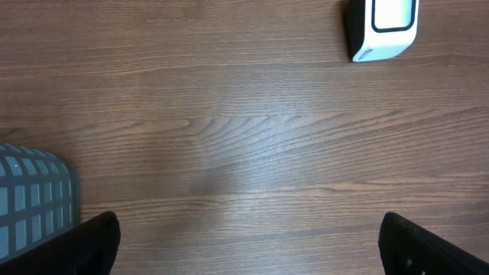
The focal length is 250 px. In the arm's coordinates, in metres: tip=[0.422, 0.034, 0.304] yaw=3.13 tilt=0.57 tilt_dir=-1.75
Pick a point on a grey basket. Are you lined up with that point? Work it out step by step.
Grey basket: at (40, 194)
Where the gripper would land: (223, 179)
Error right in the image ≈ -0.212 m
Error up in the image ≈ -0.012 m
Image right, in the arm's axes = (cos(yaw), sin(yaw)) = (cos(3.13), sin(3.13)) = (-1.000, 0.012)
Image up, in the arm's axes = (-sin(yaw), cos(yaw)) = (-0.012, -1.000)
Move = error right * image right + error up * image up = -0.212 * (-1.000, 0.012) + (-0.012) * (-0.012, -1.000) = (0.212, 0.009) m
New position = tip + move = (0.422, 0.034) + (0.212, 0.009) = (0.634, 0.043) m
Length of the move = sqrt(0.212^2 + 0.009^2) = 0.212 m
Lined up (within 0.02 m)? 0.212 >= 0.02, so no
